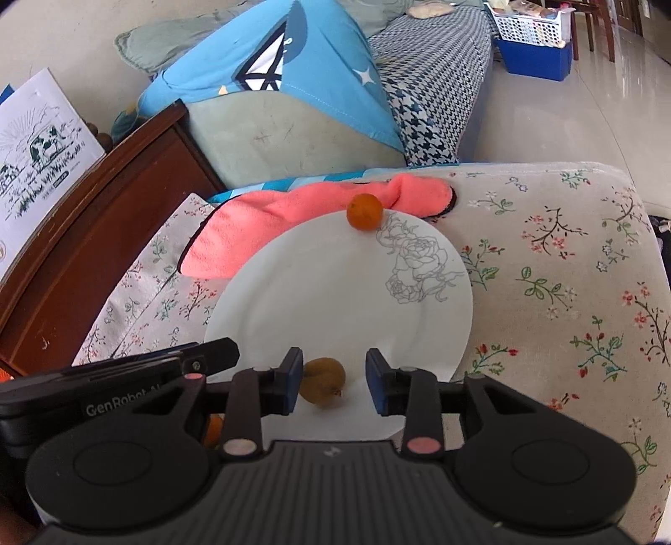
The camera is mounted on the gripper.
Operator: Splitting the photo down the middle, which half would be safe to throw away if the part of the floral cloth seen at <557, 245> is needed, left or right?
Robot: left
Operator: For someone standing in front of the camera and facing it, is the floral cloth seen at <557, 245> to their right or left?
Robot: left
